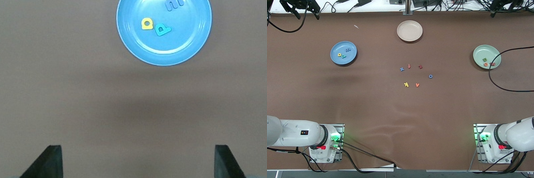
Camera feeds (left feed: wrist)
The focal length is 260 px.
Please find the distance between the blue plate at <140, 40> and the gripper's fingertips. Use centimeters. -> about 40.6 centimeters
